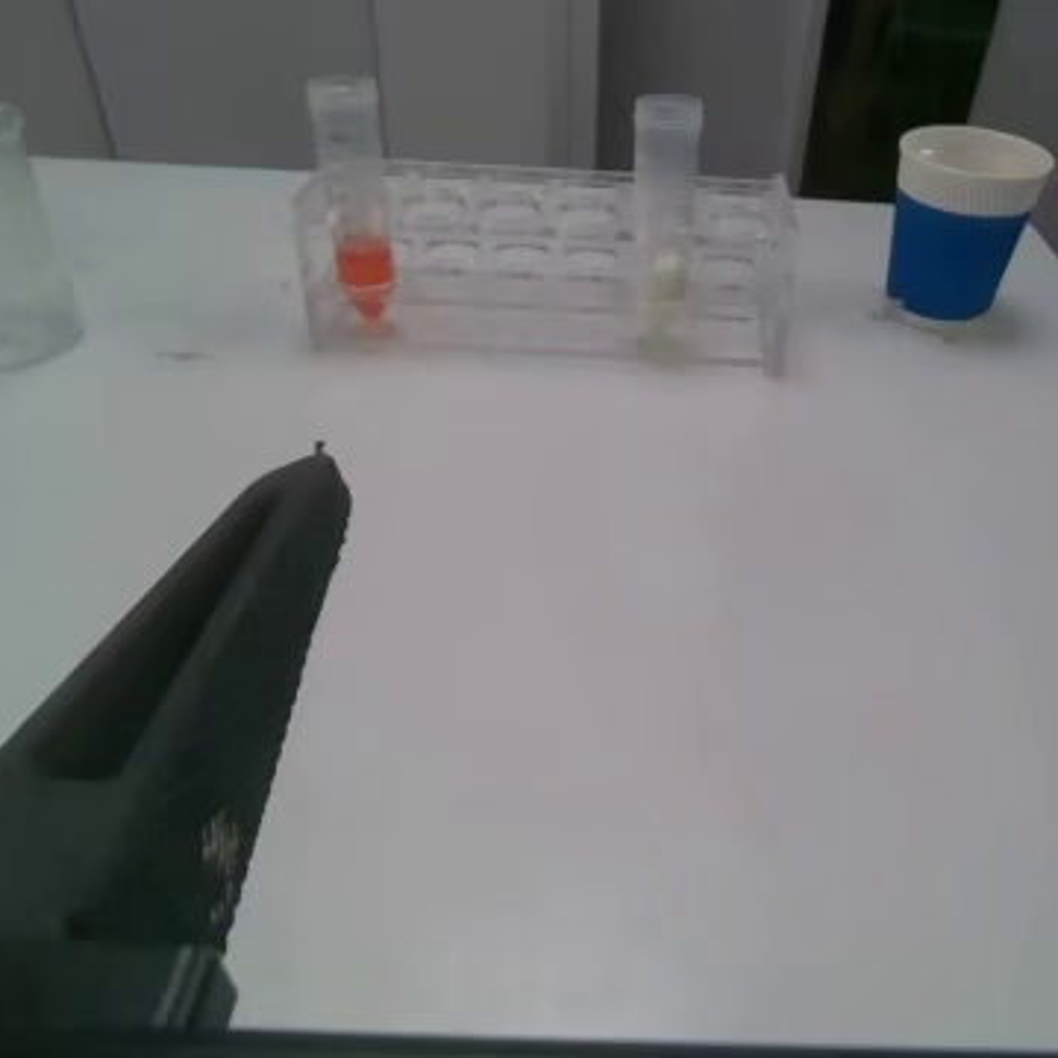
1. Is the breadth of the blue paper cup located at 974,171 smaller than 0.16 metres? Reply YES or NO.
YES.
